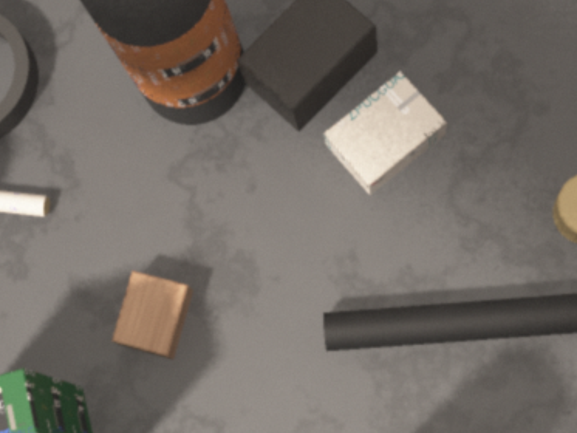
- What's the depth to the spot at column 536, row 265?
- 76.9 cm.
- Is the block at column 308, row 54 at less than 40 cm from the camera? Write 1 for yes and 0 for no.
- 0
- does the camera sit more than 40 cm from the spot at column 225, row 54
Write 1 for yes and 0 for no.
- 1
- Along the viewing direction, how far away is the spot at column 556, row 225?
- 77.1 cm.
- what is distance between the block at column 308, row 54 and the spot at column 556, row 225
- 19.3 cm.
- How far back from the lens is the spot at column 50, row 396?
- 69.3 cm.
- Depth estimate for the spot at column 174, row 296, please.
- 76.3 cm.
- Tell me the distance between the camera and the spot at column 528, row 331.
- 74.1 cm.
